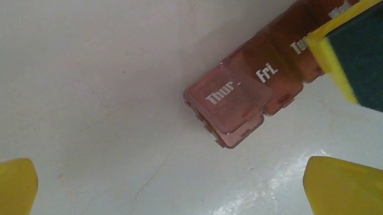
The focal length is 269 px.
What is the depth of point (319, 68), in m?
0.145
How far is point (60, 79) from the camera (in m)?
0.154
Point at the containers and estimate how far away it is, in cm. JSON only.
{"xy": [267, 82], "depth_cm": 14.4}
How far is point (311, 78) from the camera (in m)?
0.147
